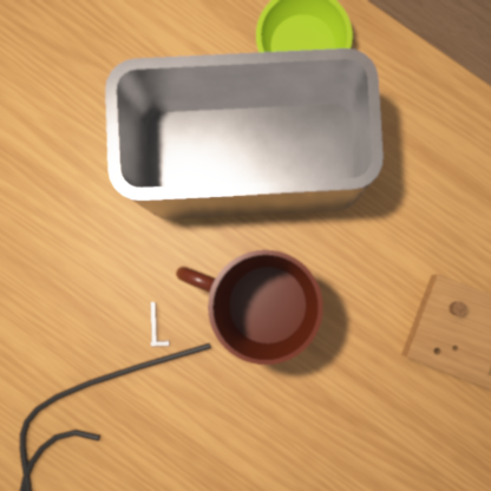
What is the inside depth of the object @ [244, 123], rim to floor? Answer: Roughly 7.0 cm.
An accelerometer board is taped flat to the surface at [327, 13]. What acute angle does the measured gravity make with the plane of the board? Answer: Roughly 27°.
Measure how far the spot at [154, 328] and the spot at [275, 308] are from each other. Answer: Roughly 9.2 cm.
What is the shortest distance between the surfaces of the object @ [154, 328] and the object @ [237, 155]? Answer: Roughly 6.4 cm.
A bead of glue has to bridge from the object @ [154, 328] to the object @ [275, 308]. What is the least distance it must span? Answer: Roughly 3.9 cm.
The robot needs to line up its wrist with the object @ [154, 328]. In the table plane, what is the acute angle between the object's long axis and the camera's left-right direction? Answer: Roughly 88°.
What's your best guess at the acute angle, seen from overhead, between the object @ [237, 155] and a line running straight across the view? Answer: Roughly 3°.
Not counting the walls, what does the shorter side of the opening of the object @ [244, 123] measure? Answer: Roughly 7.3 cm.
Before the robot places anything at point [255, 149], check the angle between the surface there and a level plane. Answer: Roughly 0°.
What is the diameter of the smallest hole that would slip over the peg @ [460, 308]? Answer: Roughly 1.0 cm.
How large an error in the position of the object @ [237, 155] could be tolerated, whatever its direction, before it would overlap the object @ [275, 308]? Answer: Roughly 3.3 cm.
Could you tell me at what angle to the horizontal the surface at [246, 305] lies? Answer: Roughly 0°.
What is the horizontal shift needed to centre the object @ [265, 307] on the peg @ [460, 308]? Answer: Roughly 13.7 cm.
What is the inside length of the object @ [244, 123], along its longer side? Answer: Roughly 15.3 cm.
